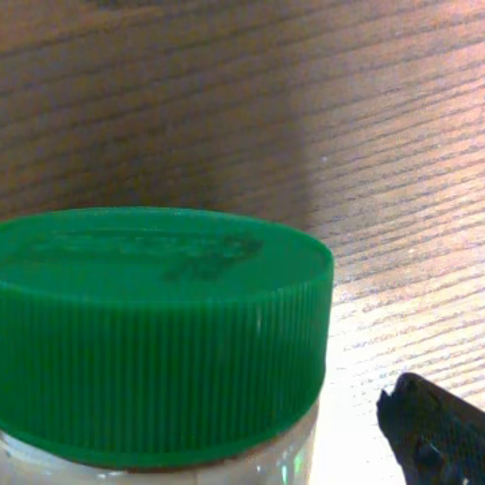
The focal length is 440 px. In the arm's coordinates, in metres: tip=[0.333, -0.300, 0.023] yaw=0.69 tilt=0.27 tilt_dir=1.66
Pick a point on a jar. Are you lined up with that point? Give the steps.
Jar: pixel (154, 456)
Where the gripper would land: (164, 335)
Offset right in the picture ≈ -0.008 m
Offset up in the picture ≈ 0.012 m (measured in the arm's xy plane; from this camera angle, the point appears below the landing spot)
Picture right, in the arm's axes = (cos(yaw), sin(yaw)) = (cos(0.69), sin(0.69)) = (0.771, 0.637)
Picture up, in the arm's axes = (-sin(yaw), cos(yaw)) = (-0.637, 0.771)
Move = offset right × picture right + offset up × picture up = -0.008 × (0.771, 0.637) + 0.012 × (-0.637, 0.771) = (-0.014, 0.004) m
New position = tip + move = (0.333, -0.300) + (-0.014, 0.004) = (0.319, -0.296) m
Length of the move = √((-0.014)² + 0.004²) = 0.015 m
Lined up (within 0.02 m)? 0.015 < 0.02, so yes
